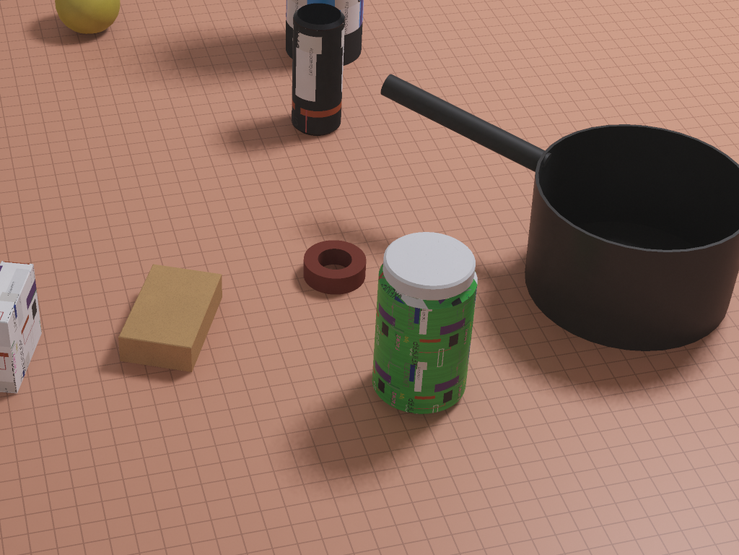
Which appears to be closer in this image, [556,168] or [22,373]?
[22,373]

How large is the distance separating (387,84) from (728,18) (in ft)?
2.021

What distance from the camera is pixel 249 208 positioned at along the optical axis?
151.4cm

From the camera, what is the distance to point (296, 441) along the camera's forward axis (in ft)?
4.140

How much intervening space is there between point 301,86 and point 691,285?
1.582ft

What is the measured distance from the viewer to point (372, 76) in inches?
67.77

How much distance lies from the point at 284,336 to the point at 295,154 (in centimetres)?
29.2

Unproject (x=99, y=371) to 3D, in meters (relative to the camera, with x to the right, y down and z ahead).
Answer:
(-0.234, 0.082, 1.317)

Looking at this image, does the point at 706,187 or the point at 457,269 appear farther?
the point at 706,187

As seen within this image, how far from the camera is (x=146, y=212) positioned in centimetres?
150.1

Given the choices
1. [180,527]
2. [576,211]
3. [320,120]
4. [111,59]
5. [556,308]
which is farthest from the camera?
[111,59]

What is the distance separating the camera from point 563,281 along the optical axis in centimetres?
136.1

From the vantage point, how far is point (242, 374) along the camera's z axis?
4.339 ft

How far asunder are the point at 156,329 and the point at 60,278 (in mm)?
147

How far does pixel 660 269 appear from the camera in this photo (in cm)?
131.0

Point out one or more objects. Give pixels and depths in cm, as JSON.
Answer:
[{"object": "jar", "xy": [423, 322], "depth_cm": 122.3}]

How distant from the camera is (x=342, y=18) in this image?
1554mm

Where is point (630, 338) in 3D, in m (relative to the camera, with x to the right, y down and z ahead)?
(0.234, 0.055, 1.362)
